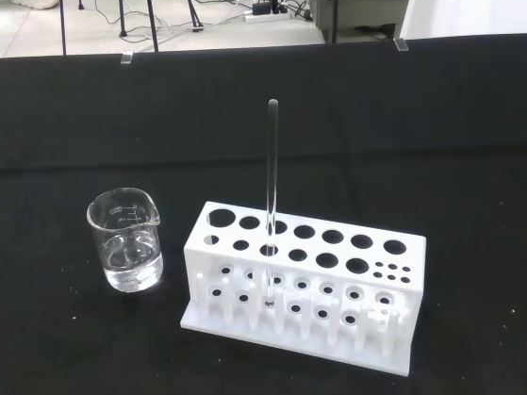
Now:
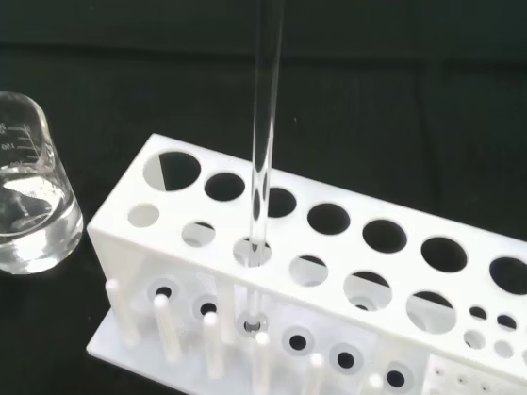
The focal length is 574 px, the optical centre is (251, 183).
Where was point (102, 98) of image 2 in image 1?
[157, 192]
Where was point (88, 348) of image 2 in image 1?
[181, 323]
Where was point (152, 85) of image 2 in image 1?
[187, 182]
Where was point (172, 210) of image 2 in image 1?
[225, 236]
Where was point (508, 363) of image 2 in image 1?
[394, 282]
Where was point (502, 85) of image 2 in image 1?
[398, 162]
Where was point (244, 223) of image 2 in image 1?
[263, 239]
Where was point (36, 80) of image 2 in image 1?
[114, 186]
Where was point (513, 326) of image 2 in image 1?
[395, 268]
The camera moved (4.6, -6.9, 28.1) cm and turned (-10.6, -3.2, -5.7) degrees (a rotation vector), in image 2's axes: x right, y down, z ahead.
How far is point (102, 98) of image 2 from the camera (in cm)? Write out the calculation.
Match in image 1: (157, 192)
Lens distortion: small
Without the rotation = (157, 192) rotated by (10.6, 3.2, 5.7) degrees = (193, 77)
Parallax in x = 193 − 102 = 91 px
Pixels from centre = 193 − 251 = -58 px
Depth = (focal length × move right − pixels from centre × move ahead) / parallax = (574 × 4.6 − (-58) × 28.1) / 91 = (2640.4 − (-1629.8)) / 91 = 4270.2 / 91 = 46.9 cm
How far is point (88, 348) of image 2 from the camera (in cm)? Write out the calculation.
Match in image 1: (181, 323)
Lens distortion: small
Without the rotation = (181, 323) rotated by (10.6, 3.2, 5.7) degrees = (207, 208)
Parallax in y = 208 − 348 = -140 px
Pixels from centre = 208 − 183 = 25 px
Depth = (focal length × move down − pixels from centre × move ahead) / parallax = (574 × (-6.9) − 25 × 28.1) / (-140) = (-3960.6 − 702.5) / (-140) = -4663.1 / (-140) = 33.3 cm
